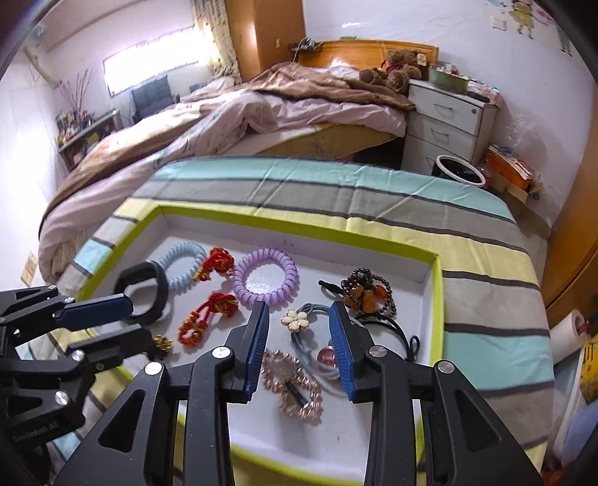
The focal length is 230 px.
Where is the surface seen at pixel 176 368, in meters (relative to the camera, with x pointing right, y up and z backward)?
(-0.046, -0.044, -0.070)

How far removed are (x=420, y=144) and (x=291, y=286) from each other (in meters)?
1.175

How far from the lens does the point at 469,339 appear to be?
0.124 meters

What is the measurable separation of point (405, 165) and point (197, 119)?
3.531ft

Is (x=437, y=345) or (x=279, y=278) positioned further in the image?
(x=279, y=278)

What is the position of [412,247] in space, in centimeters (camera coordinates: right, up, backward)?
(8.1, 0.2, -14.9)

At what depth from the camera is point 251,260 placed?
0.614ft

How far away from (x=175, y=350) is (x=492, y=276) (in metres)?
0.274

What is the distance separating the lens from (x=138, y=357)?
0.136 m

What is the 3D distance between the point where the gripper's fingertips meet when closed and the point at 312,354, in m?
0.032

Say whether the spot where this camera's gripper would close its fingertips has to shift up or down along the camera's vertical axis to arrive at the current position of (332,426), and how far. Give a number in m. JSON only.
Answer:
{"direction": "down", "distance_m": 0.066}

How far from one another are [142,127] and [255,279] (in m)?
1.644

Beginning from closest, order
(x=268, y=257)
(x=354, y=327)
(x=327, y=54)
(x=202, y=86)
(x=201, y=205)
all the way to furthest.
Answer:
(x=354, y=327)
(x=268, y=257)
(x=201, y=205)
(x=327, y=54)
(x=202, y=86)

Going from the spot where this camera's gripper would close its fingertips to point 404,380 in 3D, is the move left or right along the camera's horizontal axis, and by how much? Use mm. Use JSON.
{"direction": "right", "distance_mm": 33}

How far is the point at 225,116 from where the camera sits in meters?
0.586

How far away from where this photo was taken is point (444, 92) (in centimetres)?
67.9

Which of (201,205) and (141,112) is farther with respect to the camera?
(141,112)

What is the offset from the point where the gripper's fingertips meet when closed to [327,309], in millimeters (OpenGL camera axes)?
(20, -3, -24)

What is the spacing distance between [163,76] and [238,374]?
289.2 centimetres

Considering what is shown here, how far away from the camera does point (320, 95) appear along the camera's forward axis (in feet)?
2.695

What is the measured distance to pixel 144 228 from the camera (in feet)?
0.699

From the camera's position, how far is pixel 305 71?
1.439 meters

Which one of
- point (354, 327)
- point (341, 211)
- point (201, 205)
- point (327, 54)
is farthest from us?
point (327, 54)

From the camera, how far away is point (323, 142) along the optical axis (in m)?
0.833

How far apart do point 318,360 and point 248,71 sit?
2.730m

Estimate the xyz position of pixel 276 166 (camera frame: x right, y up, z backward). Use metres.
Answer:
(-0.028, 0.116, -0.303)

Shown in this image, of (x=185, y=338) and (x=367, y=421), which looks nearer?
(x=367, y=421)
